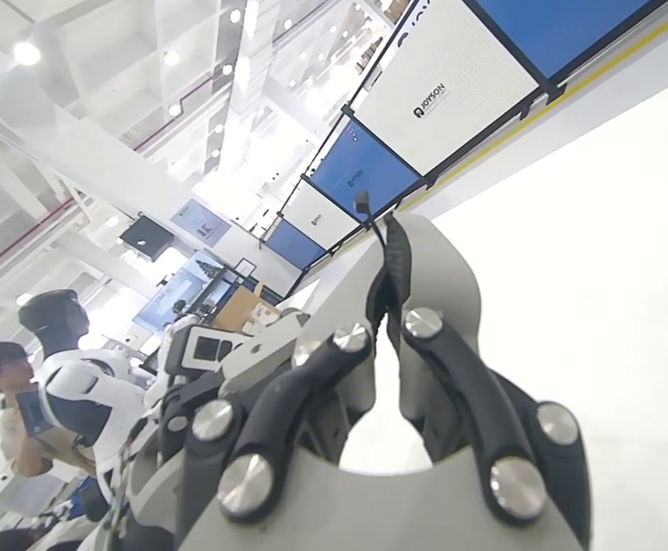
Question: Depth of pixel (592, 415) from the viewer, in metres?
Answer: 0.22 m

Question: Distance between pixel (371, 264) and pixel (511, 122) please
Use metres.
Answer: 2.36 m

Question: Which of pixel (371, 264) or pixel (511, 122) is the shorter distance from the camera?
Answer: pixel (371, 264)

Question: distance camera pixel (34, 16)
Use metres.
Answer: 2.92 m

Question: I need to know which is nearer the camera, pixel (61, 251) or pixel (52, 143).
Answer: pixel (52, 143)

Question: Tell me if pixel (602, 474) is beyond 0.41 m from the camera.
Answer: no

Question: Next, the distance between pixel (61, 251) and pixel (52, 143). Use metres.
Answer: 1.79 m

